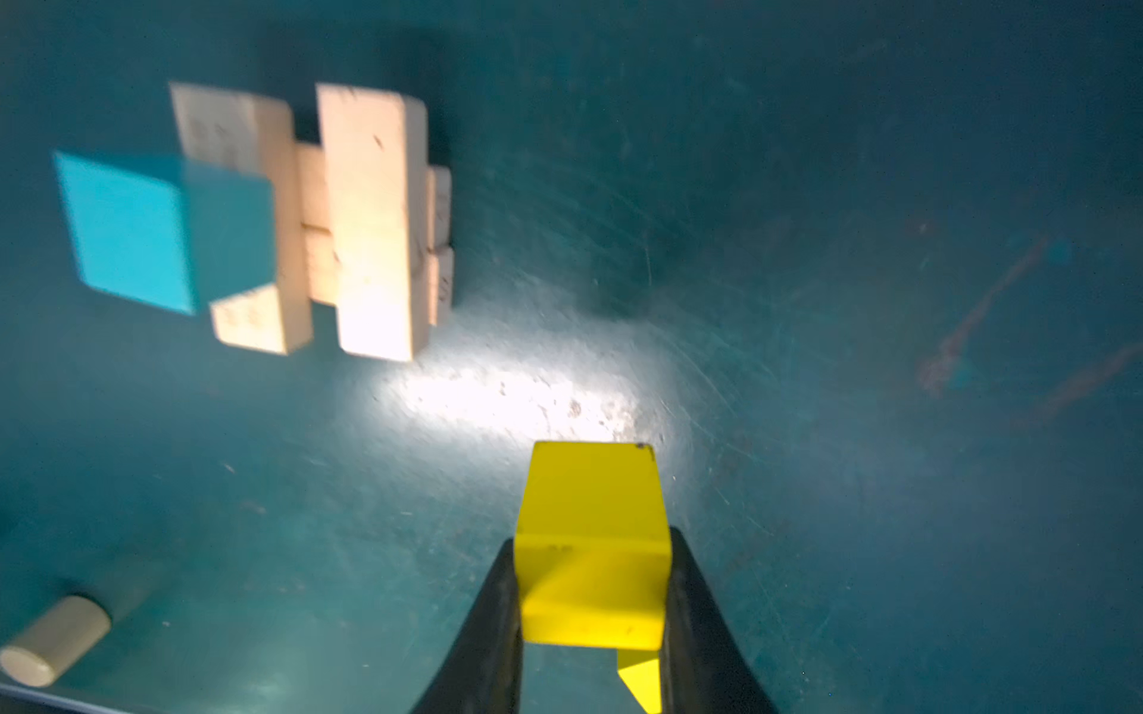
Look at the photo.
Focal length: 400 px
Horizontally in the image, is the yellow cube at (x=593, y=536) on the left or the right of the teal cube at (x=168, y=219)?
right
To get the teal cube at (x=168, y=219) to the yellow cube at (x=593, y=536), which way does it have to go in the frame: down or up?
down
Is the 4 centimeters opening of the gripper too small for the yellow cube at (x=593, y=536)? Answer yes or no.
No.
